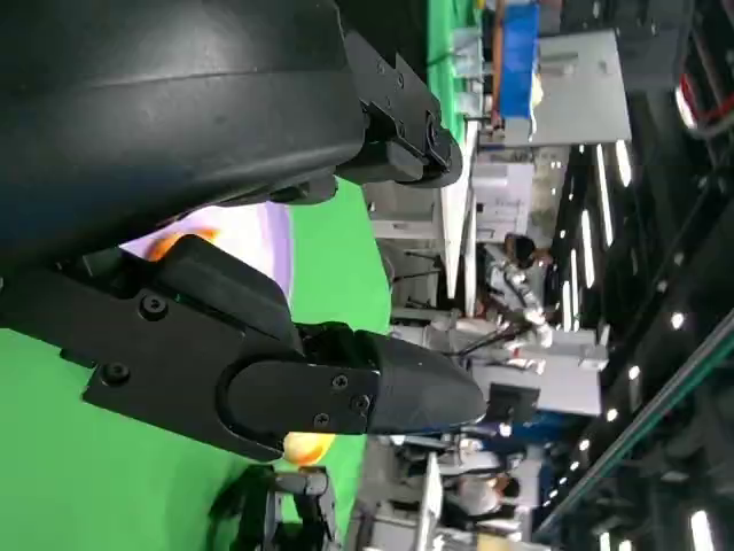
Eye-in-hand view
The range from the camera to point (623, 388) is 453 centimetres.
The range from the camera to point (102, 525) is 24 centimetres.
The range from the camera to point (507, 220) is 759 centimetres.
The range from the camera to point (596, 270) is 546 centimetres.
